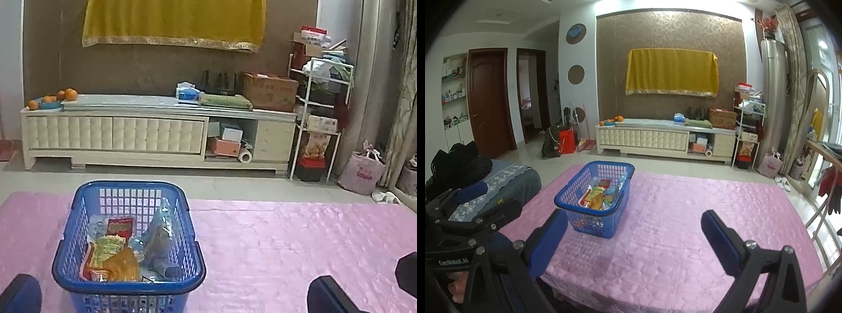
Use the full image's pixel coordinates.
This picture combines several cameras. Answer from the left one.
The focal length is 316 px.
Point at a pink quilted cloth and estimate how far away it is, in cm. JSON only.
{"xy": [276, 276], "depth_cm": 50.8}
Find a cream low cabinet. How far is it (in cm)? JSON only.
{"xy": [158, 132], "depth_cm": 173.7}
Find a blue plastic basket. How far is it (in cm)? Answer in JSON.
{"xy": [129, 291], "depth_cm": 30.3}
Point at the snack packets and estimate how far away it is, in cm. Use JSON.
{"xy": [116, 255], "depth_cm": 45.6}
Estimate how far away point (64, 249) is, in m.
0.366
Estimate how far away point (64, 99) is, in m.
1.691
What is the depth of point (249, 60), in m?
1.909
